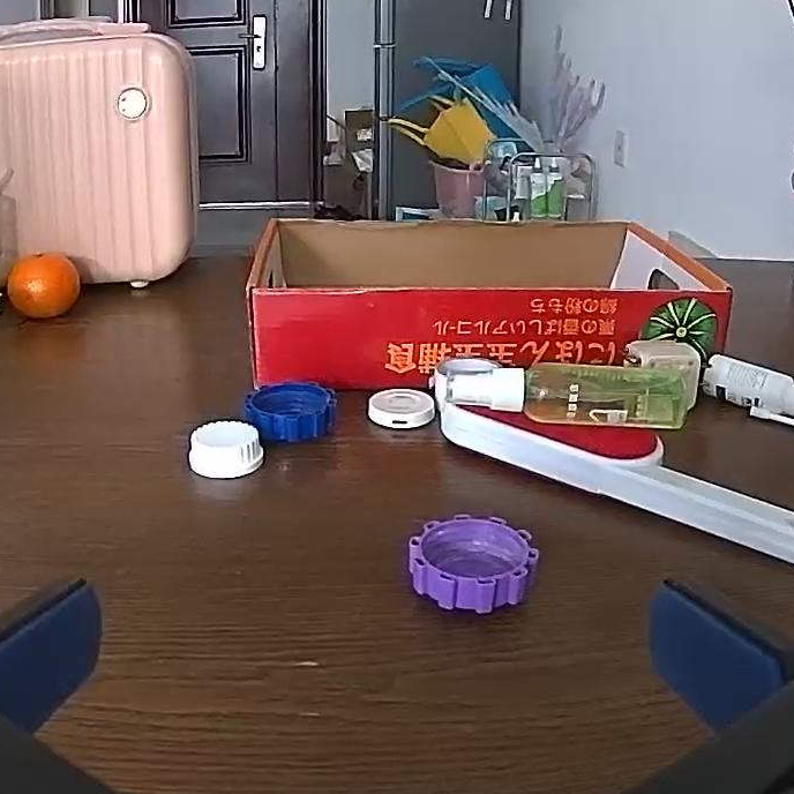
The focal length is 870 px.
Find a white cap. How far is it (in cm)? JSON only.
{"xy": [225, 451], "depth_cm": 46.5}
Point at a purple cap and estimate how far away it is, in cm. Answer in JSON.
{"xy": [472, 563], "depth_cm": 37.3}
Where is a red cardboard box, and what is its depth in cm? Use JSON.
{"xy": [485, 329], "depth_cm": 56.3}
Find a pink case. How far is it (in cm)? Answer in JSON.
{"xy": [47, 144], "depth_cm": 73.2}
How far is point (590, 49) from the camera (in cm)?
239.1
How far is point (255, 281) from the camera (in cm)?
57.6
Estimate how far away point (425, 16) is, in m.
3.18
